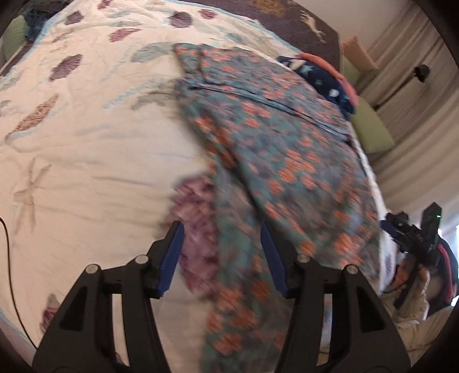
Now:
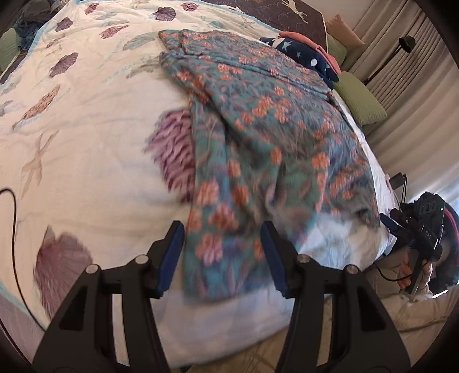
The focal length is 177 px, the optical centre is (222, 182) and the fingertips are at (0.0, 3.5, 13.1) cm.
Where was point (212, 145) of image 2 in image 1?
[239, 240]
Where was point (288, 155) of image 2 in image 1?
[311, 232]
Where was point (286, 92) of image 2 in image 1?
[312, 141]
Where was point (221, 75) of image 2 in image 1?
[246, 118]
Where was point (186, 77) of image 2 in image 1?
[206, 126]
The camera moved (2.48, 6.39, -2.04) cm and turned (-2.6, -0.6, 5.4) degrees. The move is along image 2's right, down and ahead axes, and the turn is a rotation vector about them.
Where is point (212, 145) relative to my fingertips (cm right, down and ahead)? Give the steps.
Same point in image 1: (239, 240)
Lens distortion: small
Without the rotation = (239, 240) rotated by (2.6, 0.6, -5.4) degrees = (246, 229)
Parallax in y = 229 - 145 = 84 px
Pixels from centre = 229 - 182 = 47 px
Depth = (focal length × move down - pixels from centre × move ahead) / parallax = (177 × 6.39 - 47 × (-2.04)) / 84 = (1131.03 - (-95.88)) / 84 = 1226.91 / 84 = 14.6 cm
Right of the camera = (x - centre x) × depth / focal length = (212 - 222) × 14.6 / 177 = -0.8 cm
Down from the camera = (y - centre y) × depth / focal length = (145 - 182) × 14.6 / 177 = -3.1 cm
From the fingertips = (right, down, depth) - fingertips = (-0.8, -3.1, 14.6) - (0.0, 3.5, 13.1) = (-0.8, -6.6, 1.5) cm
Between the fingers? no
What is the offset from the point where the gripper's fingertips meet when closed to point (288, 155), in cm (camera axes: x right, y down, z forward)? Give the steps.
Same point in image 1: (311, 232)
Lens distortion: too large to triangulate
Depth ≈ 17.1 cm
Right of the camera ≈ 6.7 cm
Down from the camera ≈ -2.7 cm
From the fingertips = (right, down, depth) - fingertips = (6.7, -2.7, 17.1) - (0.0, 3.5, 13.1) = (6.7, -6.2, 4.0) cm
Between the fingers? no
